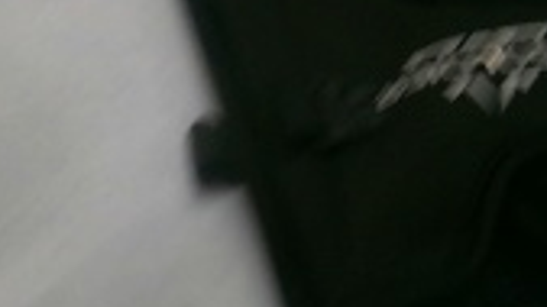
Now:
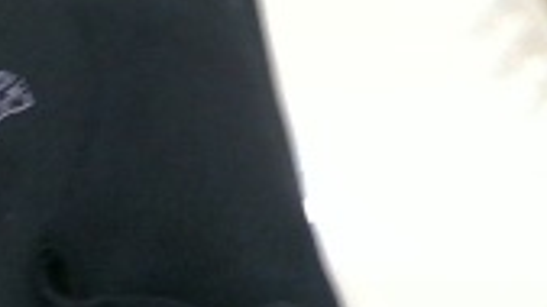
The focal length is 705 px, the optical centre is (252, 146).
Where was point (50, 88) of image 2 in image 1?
moved
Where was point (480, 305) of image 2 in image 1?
out of view
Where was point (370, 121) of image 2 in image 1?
out of view
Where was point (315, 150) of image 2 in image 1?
out of view
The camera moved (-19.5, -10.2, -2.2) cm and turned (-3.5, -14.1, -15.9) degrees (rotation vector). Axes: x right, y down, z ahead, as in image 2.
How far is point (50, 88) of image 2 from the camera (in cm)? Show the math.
Match in image 1: it moved, so can't triangulate
Depth ≈ 16.8 cm
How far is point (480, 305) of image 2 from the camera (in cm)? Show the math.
Match in image 1: out of view, so can't triangulate
Depth ≈ 18.4 cm
